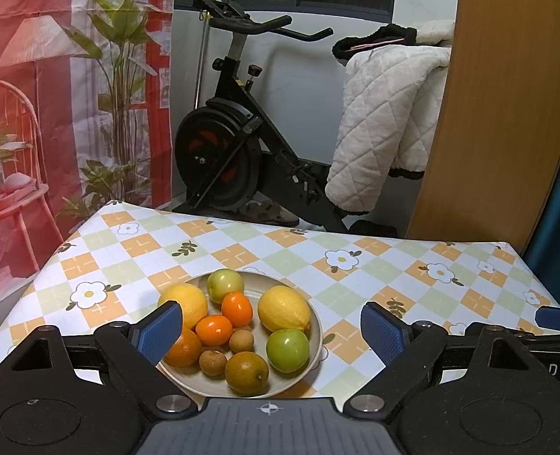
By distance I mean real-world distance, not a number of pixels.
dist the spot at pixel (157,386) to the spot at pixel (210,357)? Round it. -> approx 27 cm
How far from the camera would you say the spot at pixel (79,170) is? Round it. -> 83 cm or so.
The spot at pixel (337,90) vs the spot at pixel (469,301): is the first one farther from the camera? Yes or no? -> yes
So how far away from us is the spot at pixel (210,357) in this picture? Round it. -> That's 31 cm.
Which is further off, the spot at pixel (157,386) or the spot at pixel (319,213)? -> Farther: the spot at pixel (319,213)
